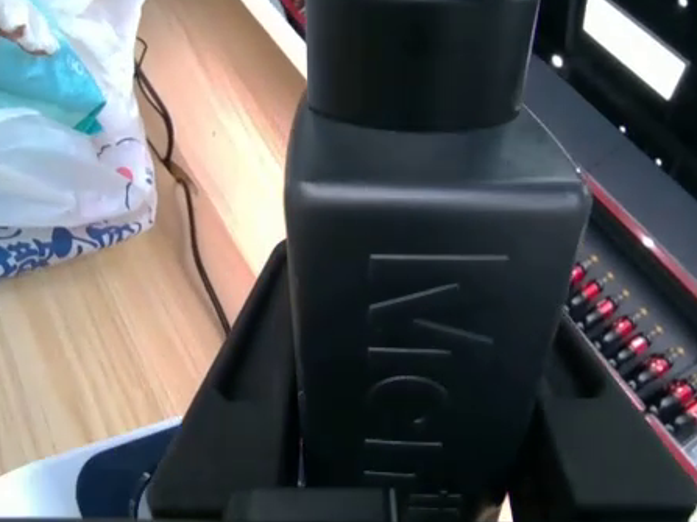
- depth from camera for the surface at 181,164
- 0.568 metres
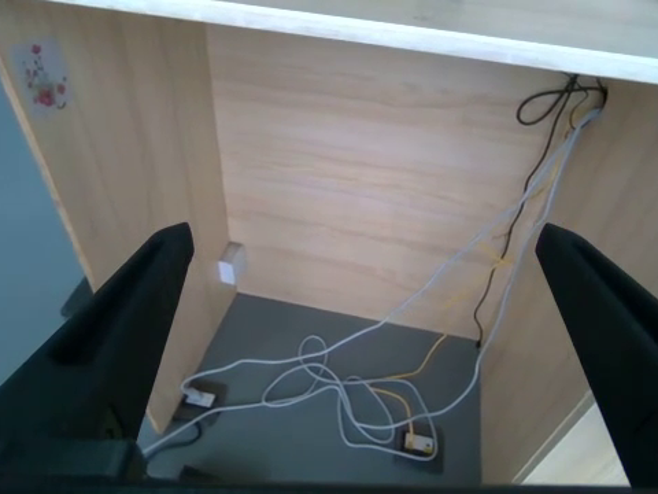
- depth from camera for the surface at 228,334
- 1.334 metres
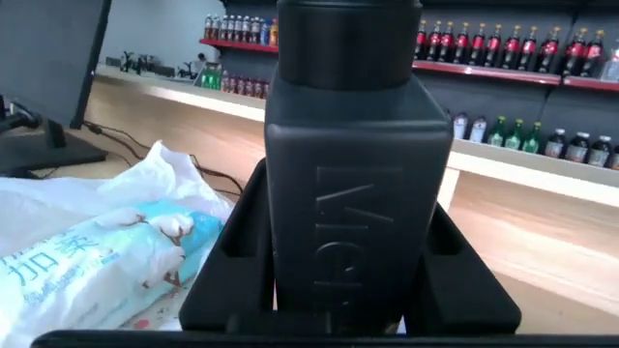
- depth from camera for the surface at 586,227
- 0.396 metres
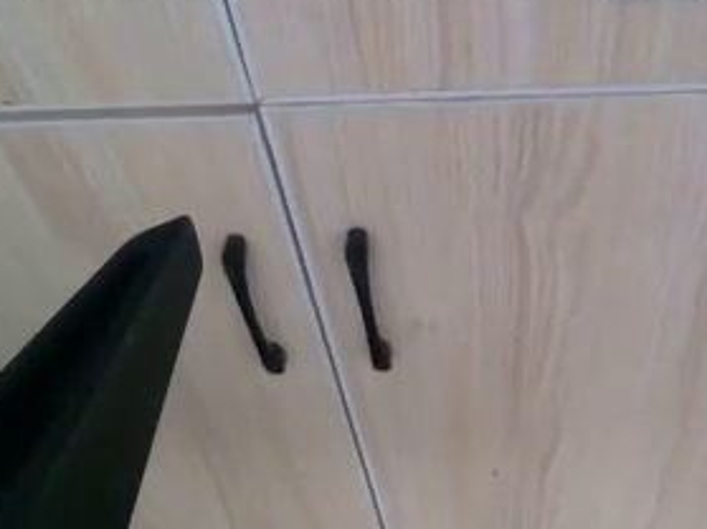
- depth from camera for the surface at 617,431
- 0.712 metres
